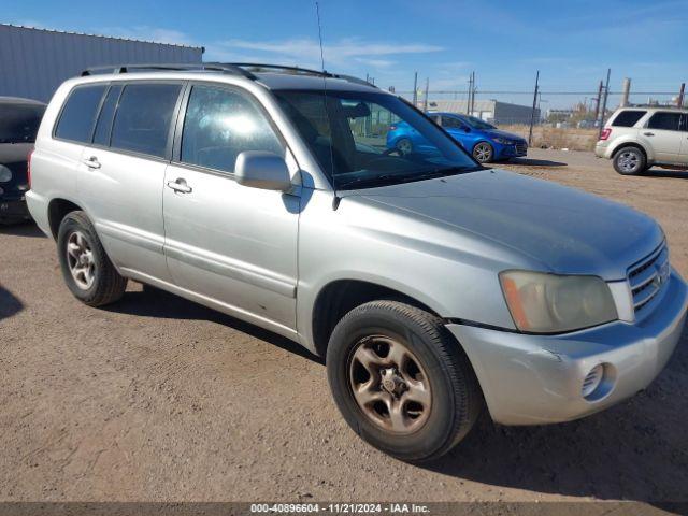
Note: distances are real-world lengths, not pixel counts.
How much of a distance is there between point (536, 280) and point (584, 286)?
215 millimetres

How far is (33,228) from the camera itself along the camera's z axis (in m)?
7.33

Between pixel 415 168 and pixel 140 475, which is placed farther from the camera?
pixel 415 168

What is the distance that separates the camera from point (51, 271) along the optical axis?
18.0 ft

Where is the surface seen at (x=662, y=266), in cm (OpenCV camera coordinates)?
(163, 4, 289)

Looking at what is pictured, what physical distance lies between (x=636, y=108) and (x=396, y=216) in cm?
1405

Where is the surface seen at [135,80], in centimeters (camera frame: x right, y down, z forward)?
(-150, -128, 406)

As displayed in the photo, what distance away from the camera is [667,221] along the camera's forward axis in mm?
8133

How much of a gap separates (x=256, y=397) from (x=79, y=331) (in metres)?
1.68

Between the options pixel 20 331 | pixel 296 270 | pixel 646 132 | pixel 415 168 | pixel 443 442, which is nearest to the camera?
pixel 443 442

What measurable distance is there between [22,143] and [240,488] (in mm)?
6958

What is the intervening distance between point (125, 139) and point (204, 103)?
83 cm

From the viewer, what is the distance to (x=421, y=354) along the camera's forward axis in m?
2.46

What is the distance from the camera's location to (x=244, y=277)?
3209 millimetres

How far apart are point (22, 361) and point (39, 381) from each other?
13.8 inches

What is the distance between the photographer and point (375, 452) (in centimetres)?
279

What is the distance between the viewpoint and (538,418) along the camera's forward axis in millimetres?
2344

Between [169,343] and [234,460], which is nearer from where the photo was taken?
[234,460]

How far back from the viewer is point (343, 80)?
4.13 m

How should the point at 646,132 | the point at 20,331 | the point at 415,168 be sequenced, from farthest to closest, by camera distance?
the point at 646,132
the point at 20,331
the point at 415,168

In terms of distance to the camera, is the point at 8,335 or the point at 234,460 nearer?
the point at 234,460

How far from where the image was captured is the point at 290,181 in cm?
293

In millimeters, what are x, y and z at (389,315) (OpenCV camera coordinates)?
(205, 258, 2533)
